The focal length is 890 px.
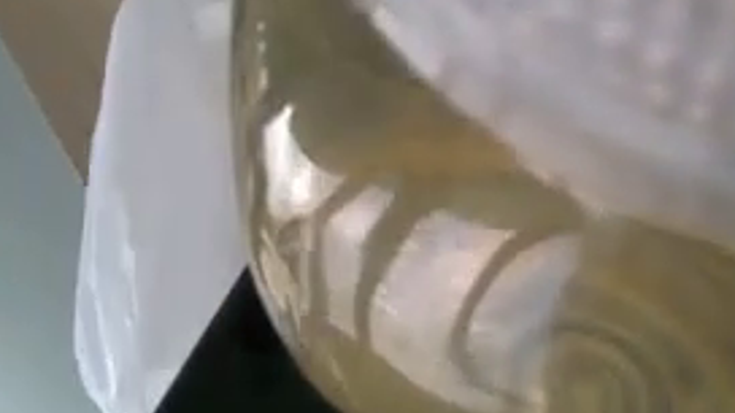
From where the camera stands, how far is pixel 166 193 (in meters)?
0.212

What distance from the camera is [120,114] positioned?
0.223 metres

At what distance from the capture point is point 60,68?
17.91 inches

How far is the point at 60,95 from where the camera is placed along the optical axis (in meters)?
0.448

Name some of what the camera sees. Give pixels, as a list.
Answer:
- bottle [722,265]

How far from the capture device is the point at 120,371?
0.192 m

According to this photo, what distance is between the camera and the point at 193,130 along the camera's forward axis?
0.226m
